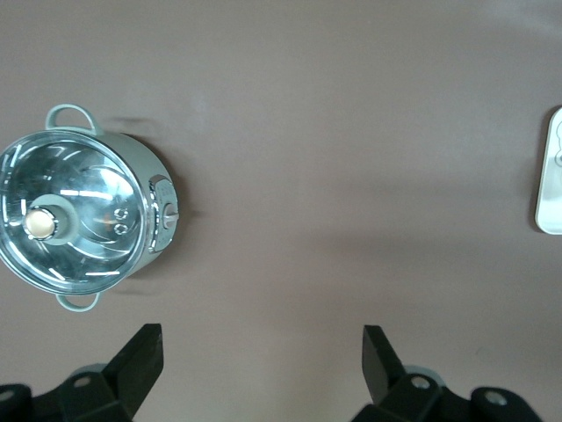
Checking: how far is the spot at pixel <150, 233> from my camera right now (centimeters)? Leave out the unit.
49.6
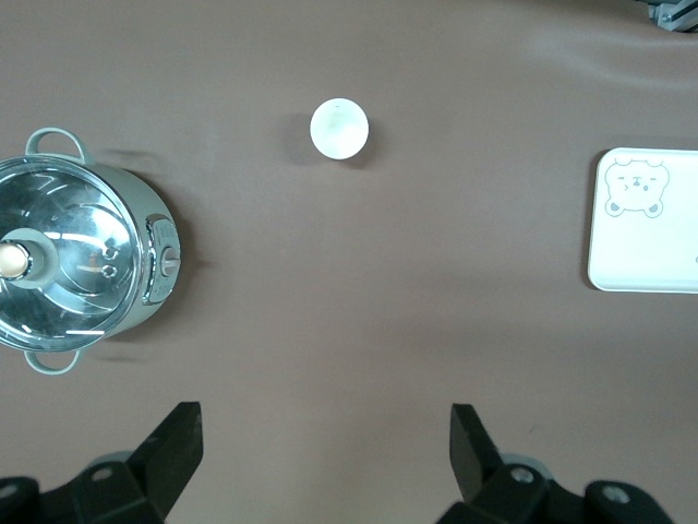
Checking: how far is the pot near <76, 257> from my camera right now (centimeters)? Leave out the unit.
58.4
